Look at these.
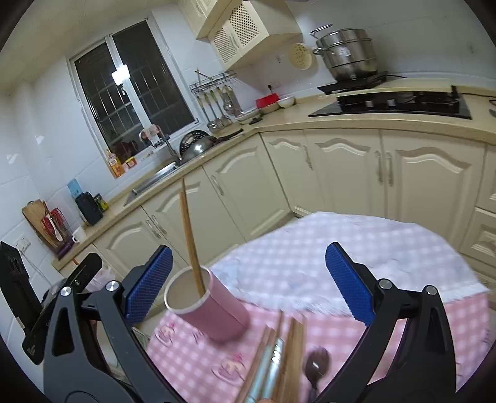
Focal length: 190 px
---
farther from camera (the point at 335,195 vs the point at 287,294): the point at 335,195
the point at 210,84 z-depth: 1500 millimeters
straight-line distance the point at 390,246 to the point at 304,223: 187 millimeters
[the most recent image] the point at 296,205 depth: 1366 millimeters
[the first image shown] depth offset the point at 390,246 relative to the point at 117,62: -868 millimeters
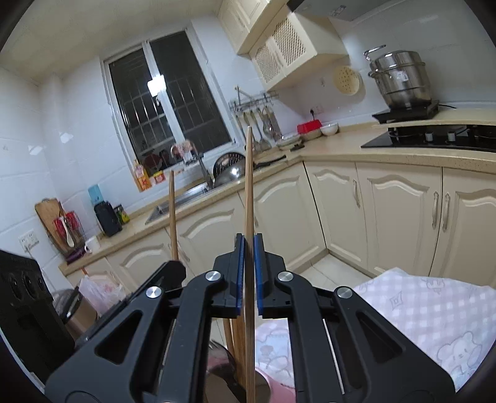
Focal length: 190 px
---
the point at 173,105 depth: 1409 millimeters
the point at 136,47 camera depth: 1171 millimeters
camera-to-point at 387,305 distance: 193 millimeters
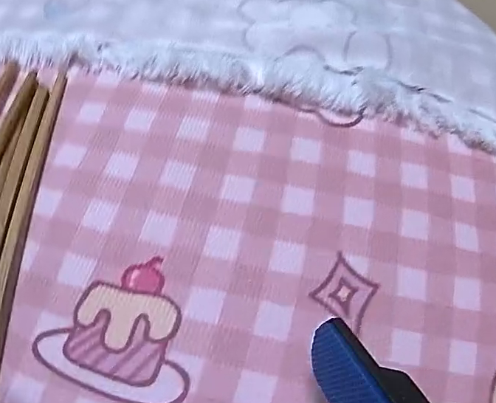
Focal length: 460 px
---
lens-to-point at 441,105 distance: 203 millimeters
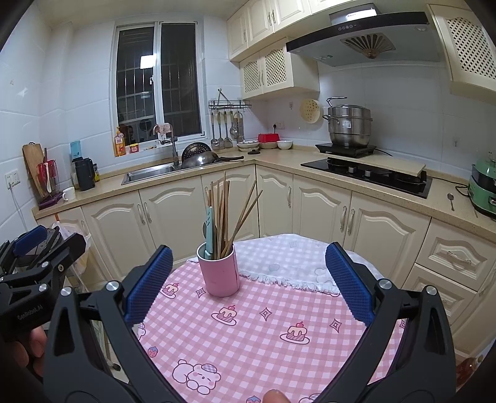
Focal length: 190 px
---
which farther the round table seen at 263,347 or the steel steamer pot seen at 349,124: the steel steamer pot
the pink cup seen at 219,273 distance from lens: 355 millimeters
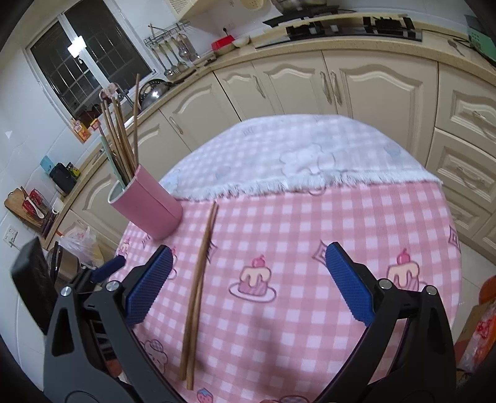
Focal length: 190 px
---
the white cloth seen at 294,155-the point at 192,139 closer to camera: the white cloth seen at 294,155
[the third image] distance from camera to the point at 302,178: 182 millimeters
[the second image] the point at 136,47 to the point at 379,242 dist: 2363 millimeters
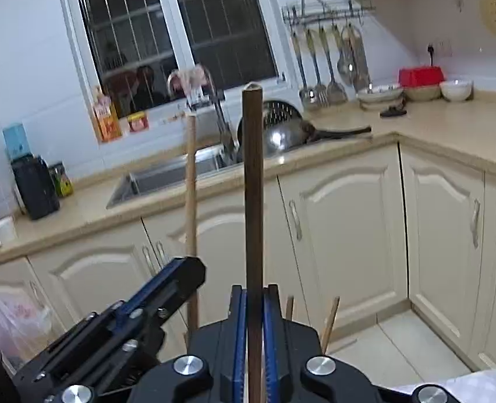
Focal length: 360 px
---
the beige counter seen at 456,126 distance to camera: 1001 millimeters
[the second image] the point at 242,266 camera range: 88 millimeters
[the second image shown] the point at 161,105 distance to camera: 1375 millimeters
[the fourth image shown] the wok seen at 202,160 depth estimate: 1371 millimeters
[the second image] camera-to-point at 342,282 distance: 1003 millimeters
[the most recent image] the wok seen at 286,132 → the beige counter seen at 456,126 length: 577 millimeters
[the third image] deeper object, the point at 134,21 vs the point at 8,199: the point at 134,21
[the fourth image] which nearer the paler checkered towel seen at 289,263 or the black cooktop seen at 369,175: the paler checkered towel
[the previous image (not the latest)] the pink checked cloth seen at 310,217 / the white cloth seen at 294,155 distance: 110 millimeters
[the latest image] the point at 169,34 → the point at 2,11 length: 820 millimeters
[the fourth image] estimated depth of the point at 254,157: 1498 millimeters
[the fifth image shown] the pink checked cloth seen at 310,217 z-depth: 209 millimeters
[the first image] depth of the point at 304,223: 387 millimeters
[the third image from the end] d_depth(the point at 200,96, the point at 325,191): 737 millimeters
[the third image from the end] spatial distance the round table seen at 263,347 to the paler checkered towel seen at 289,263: 244 millimeters
